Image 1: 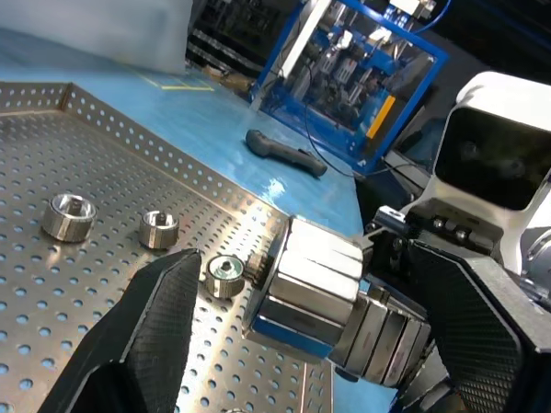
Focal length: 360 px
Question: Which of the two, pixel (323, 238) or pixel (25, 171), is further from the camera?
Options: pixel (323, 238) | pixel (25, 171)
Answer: pixel (25, 171)

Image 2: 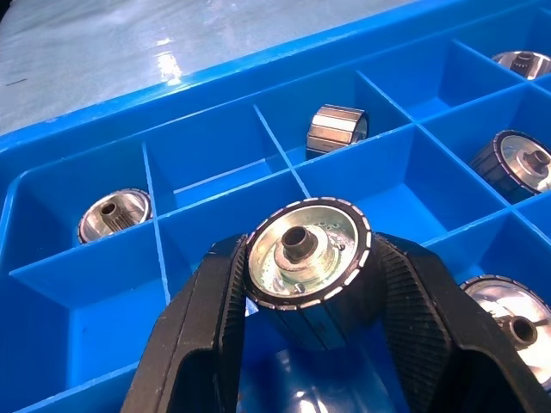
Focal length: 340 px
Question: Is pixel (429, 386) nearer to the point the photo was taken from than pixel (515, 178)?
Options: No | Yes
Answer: Yes

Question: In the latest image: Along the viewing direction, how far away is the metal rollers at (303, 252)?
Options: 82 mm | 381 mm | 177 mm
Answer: 82 mm

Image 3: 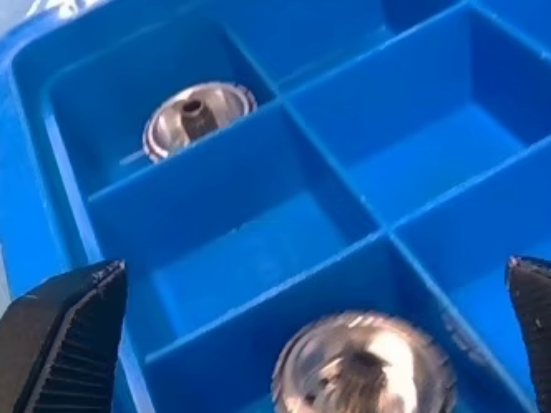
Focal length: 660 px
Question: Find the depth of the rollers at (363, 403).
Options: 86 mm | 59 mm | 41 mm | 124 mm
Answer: 124 mm

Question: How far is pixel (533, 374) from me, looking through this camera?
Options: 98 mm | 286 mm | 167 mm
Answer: 98 mm

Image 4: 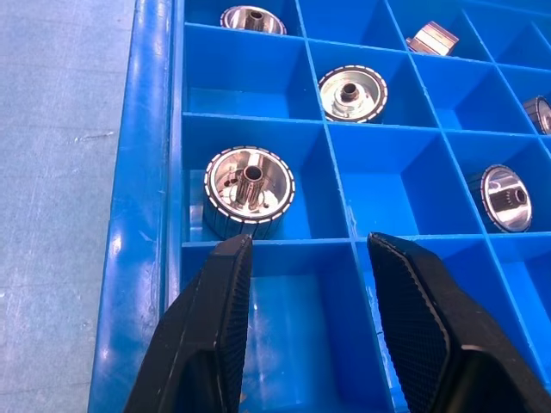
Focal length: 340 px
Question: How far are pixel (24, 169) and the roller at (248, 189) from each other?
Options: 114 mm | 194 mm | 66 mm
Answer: 114 mm

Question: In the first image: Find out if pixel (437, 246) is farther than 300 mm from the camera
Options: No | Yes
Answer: No

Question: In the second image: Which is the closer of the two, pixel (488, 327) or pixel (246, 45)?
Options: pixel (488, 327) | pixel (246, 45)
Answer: pixel (488, 327)

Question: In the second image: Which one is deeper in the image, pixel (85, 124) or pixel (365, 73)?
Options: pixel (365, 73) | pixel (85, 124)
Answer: pixel (365, 73)

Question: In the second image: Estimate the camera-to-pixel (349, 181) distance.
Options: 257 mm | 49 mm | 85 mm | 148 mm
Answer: 148 mm

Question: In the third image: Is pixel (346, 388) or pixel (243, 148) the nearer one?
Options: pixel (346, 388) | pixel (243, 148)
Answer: pixel (346, 388)

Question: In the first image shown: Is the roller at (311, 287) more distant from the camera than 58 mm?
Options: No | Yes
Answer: Yes

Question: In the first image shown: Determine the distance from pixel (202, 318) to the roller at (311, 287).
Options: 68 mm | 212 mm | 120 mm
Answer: 212 mm

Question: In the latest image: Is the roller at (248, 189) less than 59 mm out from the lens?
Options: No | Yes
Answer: No

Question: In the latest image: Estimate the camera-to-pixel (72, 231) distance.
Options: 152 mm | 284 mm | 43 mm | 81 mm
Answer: 152 mm

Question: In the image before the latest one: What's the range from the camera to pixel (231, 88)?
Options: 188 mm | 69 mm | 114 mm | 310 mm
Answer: 188 mm

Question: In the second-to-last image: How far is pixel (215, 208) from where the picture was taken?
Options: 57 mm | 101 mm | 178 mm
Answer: 178 mm

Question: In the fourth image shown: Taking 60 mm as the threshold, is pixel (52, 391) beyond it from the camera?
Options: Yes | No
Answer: Yes

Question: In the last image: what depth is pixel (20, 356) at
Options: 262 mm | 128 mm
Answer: 128 mm

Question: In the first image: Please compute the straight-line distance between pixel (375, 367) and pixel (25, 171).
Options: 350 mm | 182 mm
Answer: 350 mm

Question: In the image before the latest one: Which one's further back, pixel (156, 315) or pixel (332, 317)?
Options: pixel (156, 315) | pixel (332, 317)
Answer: pixel (156, 315)

